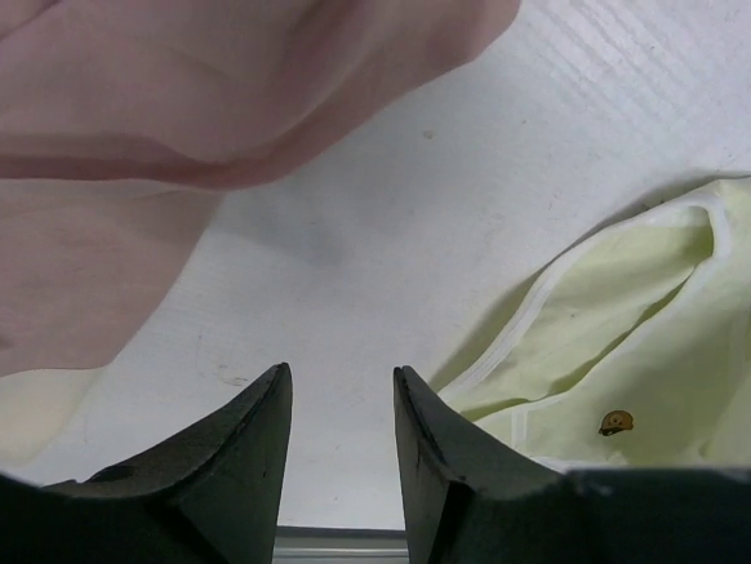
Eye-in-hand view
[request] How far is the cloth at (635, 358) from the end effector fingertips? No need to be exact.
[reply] That's about 21 cm.
